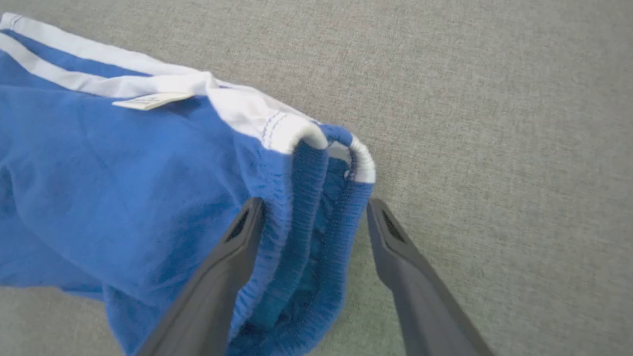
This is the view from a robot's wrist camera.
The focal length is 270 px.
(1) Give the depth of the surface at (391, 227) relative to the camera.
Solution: 92 mm.
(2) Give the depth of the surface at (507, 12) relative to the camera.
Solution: 174 mm.
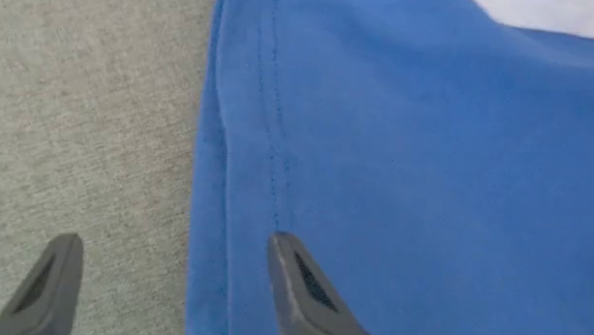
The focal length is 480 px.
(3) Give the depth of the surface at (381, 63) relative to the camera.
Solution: 176 mm.
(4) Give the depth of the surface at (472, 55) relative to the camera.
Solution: 183 mm.
